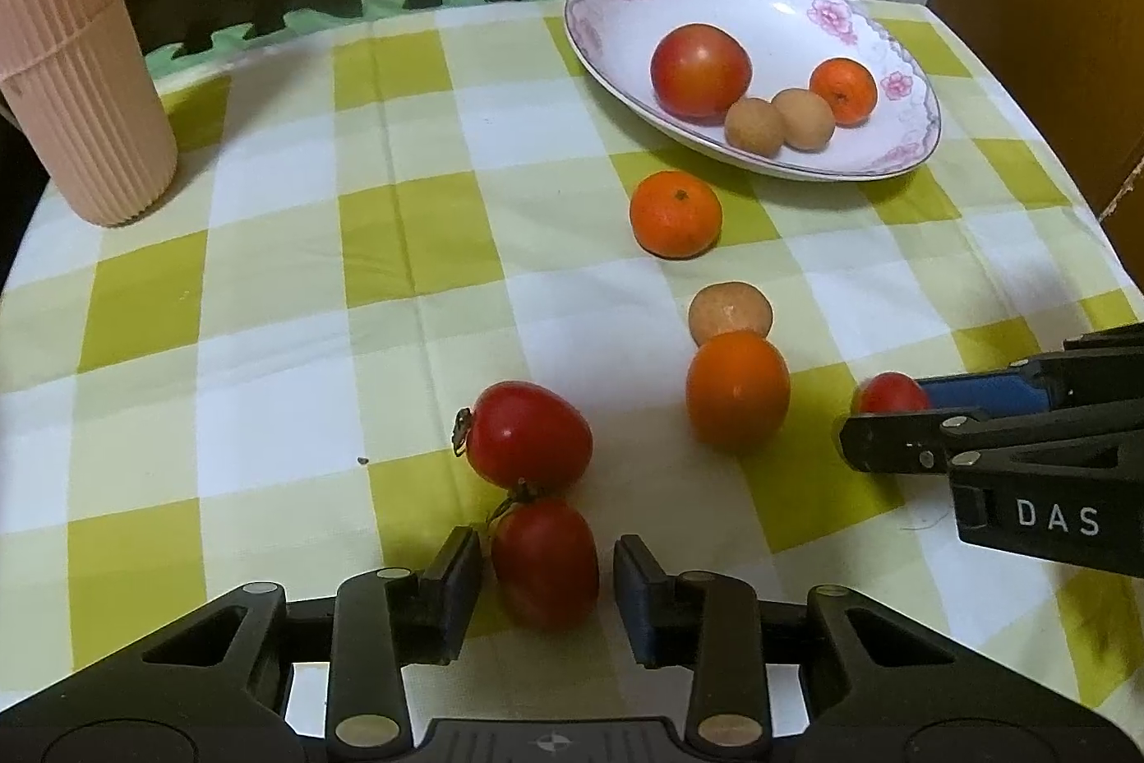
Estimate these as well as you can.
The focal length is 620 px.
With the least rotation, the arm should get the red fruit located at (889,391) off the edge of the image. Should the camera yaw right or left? Left
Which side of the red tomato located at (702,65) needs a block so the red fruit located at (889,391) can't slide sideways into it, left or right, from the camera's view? Right
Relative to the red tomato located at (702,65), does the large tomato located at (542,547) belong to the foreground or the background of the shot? The foreground
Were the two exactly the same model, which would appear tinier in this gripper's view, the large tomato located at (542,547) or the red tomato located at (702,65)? The red tomato
